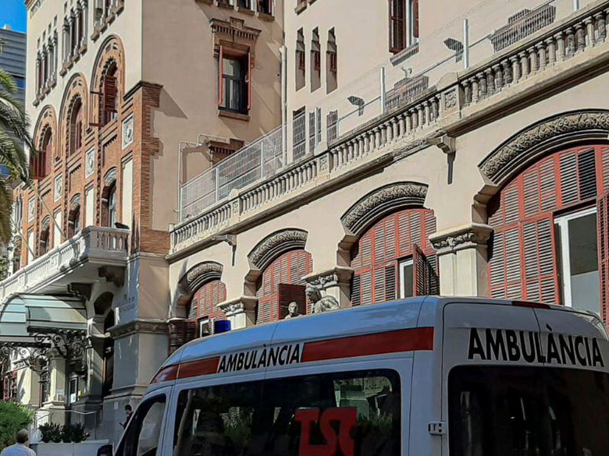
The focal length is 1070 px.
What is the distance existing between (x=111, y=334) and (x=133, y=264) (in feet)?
9.75

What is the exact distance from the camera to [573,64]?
16465mm

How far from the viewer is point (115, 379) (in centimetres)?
3452

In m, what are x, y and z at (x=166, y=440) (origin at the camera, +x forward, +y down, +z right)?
(10.04, 1.98, -1.28)

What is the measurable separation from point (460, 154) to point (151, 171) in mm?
16217

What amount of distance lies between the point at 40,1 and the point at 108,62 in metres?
11.8

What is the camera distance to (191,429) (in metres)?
9.71

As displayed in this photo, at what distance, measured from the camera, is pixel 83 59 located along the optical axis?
40.4m

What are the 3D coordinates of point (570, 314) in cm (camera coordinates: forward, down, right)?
(797, 64, 197)

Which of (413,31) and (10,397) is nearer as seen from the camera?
(413,31)

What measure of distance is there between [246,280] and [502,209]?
420 inches

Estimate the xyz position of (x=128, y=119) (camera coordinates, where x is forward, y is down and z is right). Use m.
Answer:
(34.83, -3.55, -5.76)

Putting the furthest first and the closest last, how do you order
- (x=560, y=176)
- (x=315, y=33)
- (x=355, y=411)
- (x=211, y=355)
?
(x=315, y=33) → (x=560, y=176) → (x=211, y=355) → (x=355, y=411)

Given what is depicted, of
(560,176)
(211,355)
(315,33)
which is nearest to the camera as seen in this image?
(211,355)

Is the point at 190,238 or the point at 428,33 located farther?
the point at 190,238

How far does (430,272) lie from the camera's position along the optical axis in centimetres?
2039

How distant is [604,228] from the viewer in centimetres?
1556

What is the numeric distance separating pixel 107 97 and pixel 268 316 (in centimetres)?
1407

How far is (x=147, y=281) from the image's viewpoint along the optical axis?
33.0m

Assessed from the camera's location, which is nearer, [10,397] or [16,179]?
[16,179]

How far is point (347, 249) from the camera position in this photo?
23.5 meters

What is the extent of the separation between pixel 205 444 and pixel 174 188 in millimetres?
25022

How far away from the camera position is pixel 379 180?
870 inches
